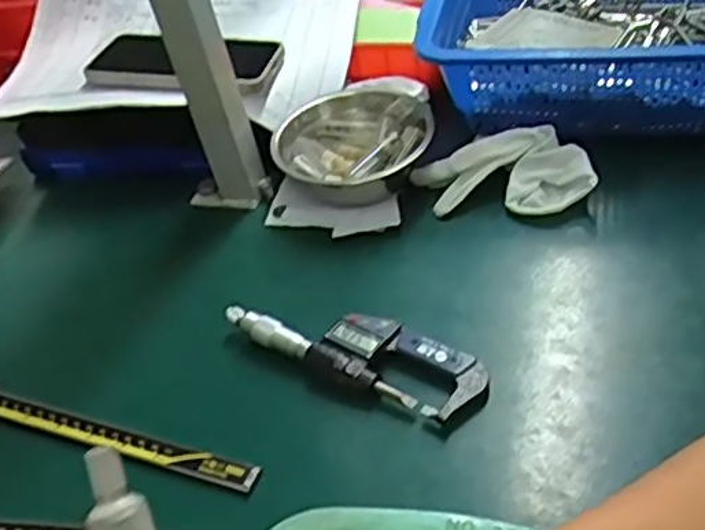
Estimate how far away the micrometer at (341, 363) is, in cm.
50.0
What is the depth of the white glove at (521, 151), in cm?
58.8
